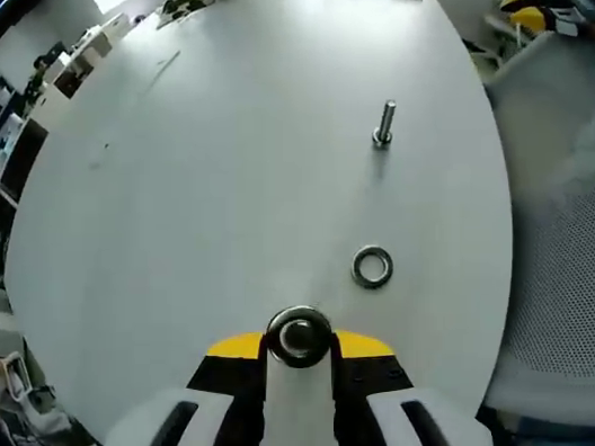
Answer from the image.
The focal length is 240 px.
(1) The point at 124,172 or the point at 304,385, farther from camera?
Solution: The point at 124,172 sits farther back.
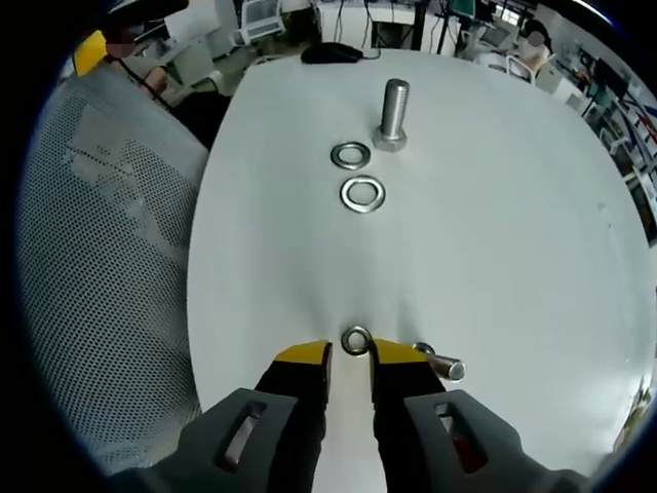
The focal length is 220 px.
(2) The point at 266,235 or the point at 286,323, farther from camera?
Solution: The point at 266,235 sits farther back.
